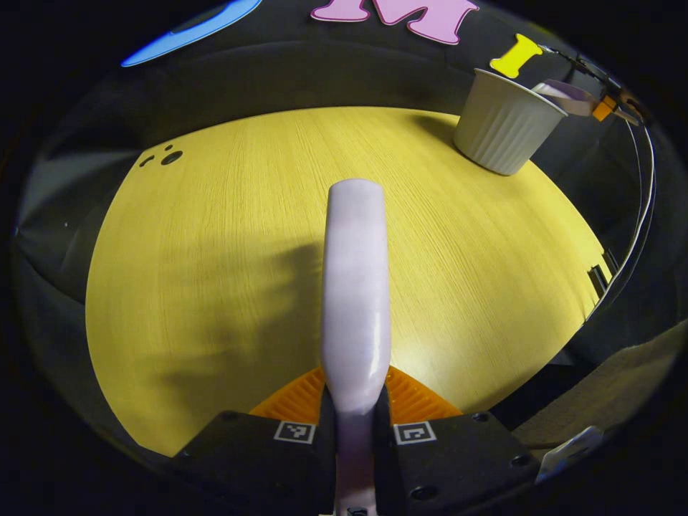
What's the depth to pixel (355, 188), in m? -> 0.138 m
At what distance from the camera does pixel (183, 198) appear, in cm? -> 26.1 cm
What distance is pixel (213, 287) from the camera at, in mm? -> 205 mm
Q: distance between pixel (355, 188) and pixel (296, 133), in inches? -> 12.9 in
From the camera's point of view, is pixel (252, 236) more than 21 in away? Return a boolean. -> False
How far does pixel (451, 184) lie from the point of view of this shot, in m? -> 0.330 m
